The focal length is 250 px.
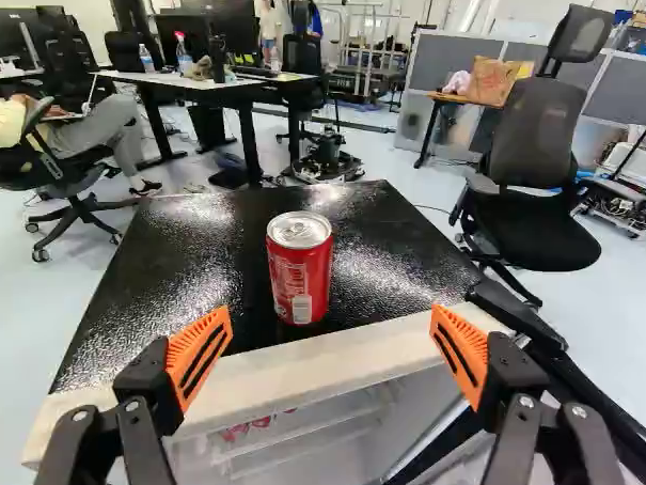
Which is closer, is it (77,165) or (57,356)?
(57,356)

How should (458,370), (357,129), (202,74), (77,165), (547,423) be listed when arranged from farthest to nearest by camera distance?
(357,129)
(202,74)
(77,165)
(458,370)
(547,423)

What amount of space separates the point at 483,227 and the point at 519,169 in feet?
1.149

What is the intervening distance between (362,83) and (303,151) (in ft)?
11.237

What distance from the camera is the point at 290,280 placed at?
22.4 cm

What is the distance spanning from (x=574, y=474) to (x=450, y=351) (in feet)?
0.236

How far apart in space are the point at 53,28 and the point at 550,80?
3222 millimetres

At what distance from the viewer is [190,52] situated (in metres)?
1.823

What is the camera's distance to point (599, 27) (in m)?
0.938

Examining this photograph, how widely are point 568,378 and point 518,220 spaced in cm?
114.7

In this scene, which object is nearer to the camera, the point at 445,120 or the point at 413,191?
the point at 413,191

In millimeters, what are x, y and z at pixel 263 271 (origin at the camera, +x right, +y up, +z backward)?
(-74, -37, -317)

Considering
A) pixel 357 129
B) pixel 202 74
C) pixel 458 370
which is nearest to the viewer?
pixel 458 370

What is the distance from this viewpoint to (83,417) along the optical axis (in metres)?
0.097

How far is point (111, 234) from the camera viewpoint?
167.4 cm

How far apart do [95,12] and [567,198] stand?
7587 millimetres

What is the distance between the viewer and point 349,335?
24.8 cm

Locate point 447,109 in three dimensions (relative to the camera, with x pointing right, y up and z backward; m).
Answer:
(1.437, 1.525, -2.952)

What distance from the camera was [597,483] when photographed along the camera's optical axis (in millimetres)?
69

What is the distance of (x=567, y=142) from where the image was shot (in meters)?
1.162

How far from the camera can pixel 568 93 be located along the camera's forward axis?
3.550 ft

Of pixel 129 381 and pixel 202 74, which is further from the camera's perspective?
pixel 202 74

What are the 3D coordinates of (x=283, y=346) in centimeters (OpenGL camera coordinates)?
(-3.7, -9.8, -23.6)
